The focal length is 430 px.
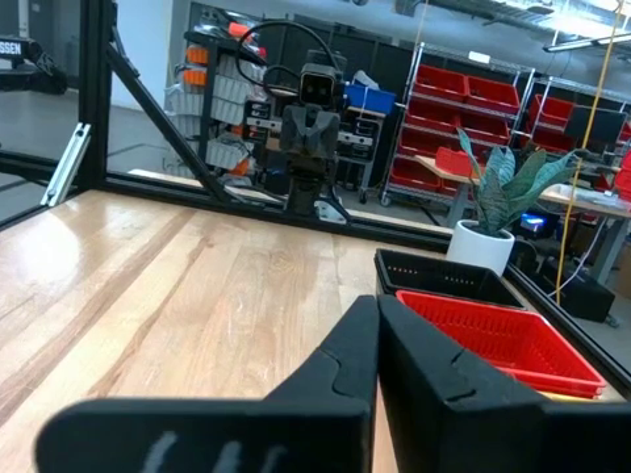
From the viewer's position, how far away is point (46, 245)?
51.1 centimetres

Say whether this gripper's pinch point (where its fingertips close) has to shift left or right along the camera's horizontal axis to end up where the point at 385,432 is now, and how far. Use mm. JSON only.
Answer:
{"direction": "right", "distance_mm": 40}

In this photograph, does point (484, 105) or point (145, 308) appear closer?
point (145, 308)

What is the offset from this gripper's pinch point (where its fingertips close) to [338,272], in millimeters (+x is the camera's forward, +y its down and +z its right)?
(490, 32, 18)

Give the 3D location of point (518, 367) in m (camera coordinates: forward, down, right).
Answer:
(0.409, 0.129, 0.200)

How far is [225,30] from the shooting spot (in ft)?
8.225

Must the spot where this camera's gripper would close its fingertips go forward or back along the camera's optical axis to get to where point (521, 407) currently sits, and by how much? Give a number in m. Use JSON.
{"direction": "back", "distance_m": 0.069}

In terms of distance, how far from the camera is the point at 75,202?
0.658 m

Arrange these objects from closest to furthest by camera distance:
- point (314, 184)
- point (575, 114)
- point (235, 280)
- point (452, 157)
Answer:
point (235, 280), point (314, 184), point (452, 157), point (575, 114)

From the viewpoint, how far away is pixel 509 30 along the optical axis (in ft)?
13.880

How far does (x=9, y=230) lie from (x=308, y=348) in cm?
40.2

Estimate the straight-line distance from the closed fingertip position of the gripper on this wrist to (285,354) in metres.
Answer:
0.304

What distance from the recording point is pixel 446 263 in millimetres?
534

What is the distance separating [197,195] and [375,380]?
723 millimetres

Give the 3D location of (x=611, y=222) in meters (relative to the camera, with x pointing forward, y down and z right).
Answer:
(2.904, -0.097, 2.094)

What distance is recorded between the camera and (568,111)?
4.167 metres

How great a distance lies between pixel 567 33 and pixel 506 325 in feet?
16.251

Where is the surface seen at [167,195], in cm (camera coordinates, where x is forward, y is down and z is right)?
(73.8, -7.1, -25.2)

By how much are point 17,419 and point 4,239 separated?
0.307 meters

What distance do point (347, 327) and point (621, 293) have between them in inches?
160.48

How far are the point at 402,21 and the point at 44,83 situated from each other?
4073 mm

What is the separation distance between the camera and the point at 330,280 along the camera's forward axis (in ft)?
1.869

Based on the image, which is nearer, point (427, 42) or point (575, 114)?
point (575, 114)

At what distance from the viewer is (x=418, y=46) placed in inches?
161.50

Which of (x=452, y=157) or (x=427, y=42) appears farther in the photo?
(x=427, y=42)

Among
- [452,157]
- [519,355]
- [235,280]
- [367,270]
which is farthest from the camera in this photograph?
[452,157]

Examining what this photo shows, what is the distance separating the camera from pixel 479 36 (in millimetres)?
4245
